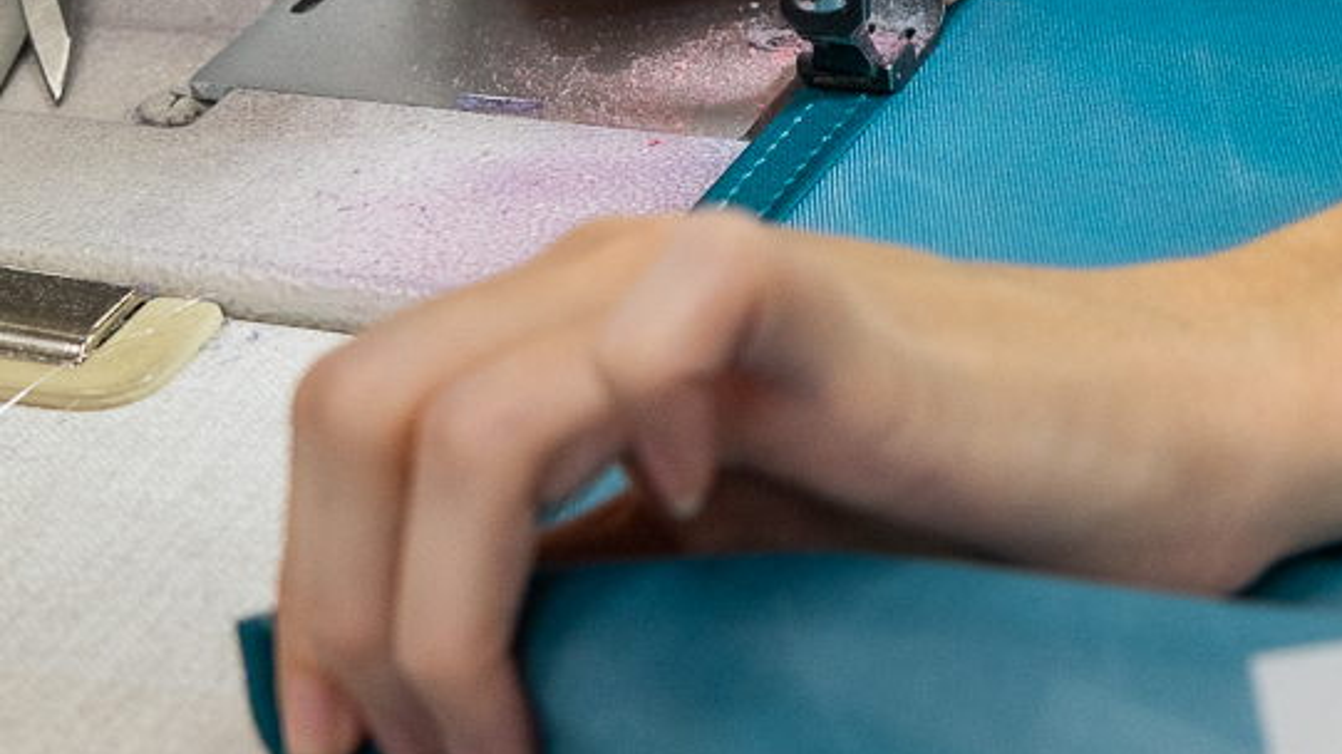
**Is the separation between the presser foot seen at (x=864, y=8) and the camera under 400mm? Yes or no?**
no

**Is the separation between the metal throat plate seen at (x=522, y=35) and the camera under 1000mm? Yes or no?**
yes

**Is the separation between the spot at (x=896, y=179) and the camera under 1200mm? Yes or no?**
yes

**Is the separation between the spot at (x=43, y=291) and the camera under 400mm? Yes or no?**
no

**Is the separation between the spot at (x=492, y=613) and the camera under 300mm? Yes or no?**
no

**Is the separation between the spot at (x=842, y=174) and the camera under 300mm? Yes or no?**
no

